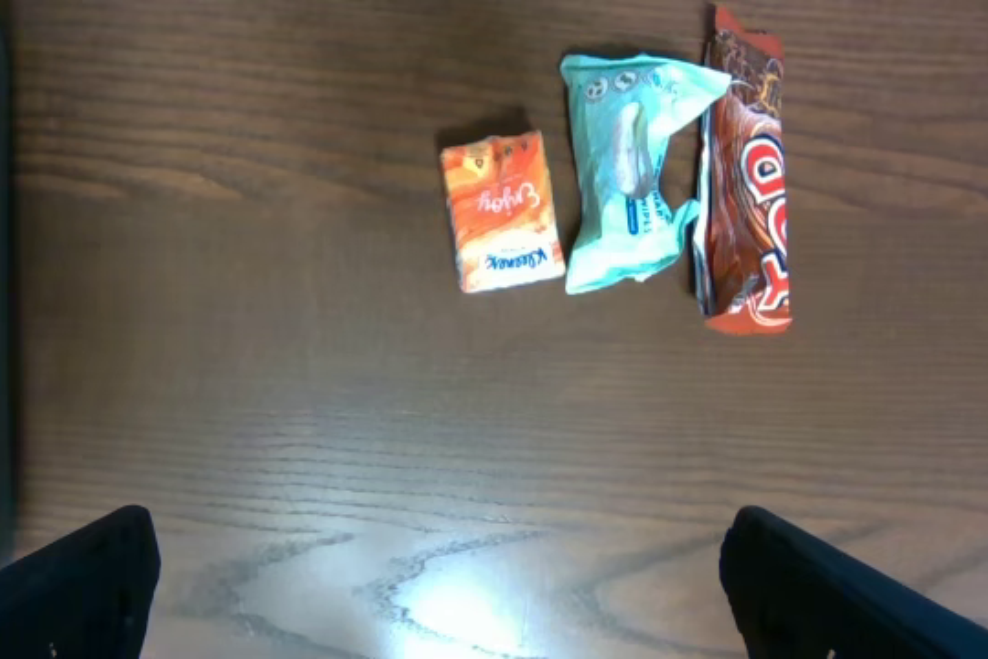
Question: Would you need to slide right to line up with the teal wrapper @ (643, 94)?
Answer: Yep

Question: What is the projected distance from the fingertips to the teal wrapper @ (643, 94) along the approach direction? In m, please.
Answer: 0.234 m

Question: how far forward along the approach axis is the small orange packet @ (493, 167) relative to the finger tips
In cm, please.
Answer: 23.0 cm

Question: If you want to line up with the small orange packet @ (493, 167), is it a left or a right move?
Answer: Right

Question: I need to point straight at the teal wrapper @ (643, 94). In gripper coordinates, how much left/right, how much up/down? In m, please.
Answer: Right 0.098 m, up 0.049 m

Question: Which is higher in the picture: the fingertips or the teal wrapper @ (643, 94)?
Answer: The teal wrapper @ (643, 94)

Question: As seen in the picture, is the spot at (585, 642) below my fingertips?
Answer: Yep

